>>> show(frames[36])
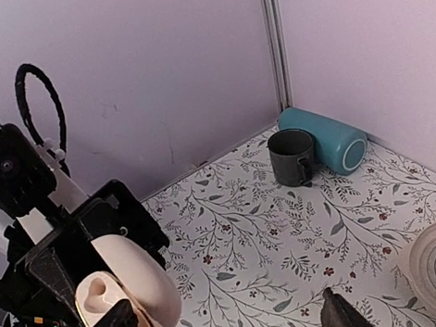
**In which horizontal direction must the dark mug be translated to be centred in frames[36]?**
Left

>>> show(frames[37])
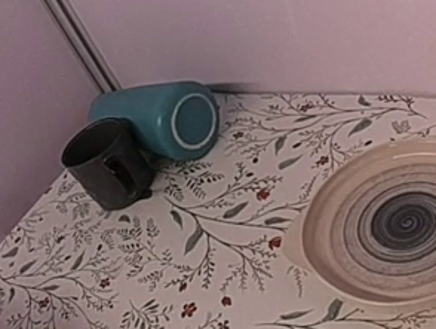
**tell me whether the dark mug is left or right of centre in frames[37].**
Left

